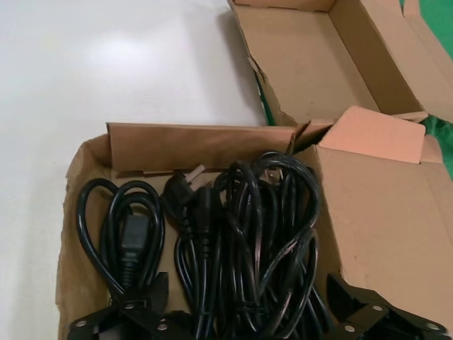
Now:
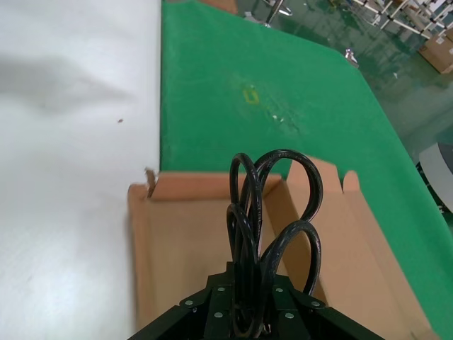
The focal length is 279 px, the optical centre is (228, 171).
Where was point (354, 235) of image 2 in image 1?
[416, 46]
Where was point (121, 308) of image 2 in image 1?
[228, 74]
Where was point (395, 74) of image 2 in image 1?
out of view
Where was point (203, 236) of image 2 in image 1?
[281, 34]
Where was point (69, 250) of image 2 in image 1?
[180, 36]
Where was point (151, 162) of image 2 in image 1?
out of view
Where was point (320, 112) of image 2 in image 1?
out of view
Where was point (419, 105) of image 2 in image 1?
out of view
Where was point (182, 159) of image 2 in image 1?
out of view
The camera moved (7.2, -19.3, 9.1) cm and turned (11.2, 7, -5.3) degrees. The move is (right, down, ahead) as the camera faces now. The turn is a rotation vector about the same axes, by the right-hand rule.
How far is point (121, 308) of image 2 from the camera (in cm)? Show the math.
Match in image 1: (228, 74)
Lens distortion: small
Without the rotation = (228, 74) rotated by (-11.2, -7, 5.3) degrees = (201, 130)
Shift in y = 130 - 308 = -178 px
Pixels from centre = 130 - 171 = -41 px
Depth = (focal length * move down - pixels from centre * move ahead) / shift = (279 * (-19.3) - (-41) * 9.1) / (-178) = (-5384.7 - (-373.1)) / (-178) = -5011.6 / (-178) = 28.2 cm
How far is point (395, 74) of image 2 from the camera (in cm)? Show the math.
Match in image 1: out of view, so can't triangulate
Depth by eye ≈ 329.1 cm
